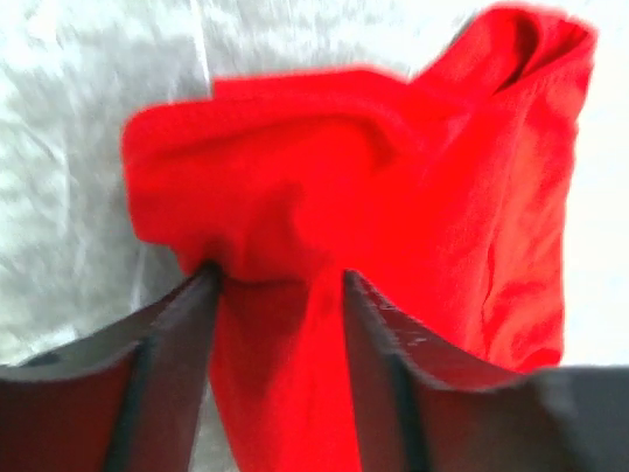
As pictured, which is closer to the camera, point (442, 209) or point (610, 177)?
point (442, 209)

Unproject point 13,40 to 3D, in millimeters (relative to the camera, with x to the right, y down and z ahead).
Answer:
(-82, -53, 119)

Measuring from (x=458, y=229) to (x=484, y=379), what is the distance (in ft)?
0.42

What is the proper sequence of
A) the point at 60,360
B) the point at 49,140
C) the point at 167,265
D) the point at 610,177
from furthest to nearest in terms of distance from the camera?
the point at 610,177 → the point at 167,265 → the point at 49,140 → the point at 60,360

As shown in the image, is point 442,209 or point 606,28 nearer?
point 442,209

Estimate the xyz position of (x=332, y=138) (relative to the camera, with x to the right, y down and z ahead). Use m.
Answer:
(0.006, -0.033, 0.154)

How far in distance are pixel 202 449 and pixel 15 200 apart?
10.9 centimetres

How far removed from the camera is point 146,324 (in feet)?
0.31

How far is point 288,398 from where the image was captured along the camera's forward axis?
0.524 ft

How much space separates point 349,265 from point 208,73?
8.3cm

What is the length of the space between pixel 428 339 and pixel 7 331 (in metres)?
0.12

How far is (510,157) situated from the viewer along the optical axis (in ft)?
0.66

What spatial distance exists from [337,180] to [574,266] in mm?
217

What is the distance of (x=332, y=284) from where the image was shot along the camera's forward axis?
0.16 m

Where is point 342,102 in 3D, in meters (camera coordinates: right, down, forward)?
(0.009, -0.045, 0.152)

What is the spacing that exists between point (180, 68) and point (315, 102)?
0.148ft

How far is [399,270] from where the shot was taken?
7.12 inches

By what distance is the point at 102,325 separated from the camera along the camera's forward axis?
0.477ft

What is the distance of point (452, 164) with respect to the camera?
0.19 meters

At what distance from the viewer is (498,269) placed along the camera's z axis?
22.7 centimetres

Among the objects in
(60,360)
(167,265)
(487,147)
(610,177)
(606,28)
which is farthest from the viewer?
(610,177)

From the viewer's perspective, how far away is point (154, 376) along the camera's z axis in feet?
0.30

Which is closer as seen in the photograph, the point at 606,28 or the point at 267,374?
the point at 267,374
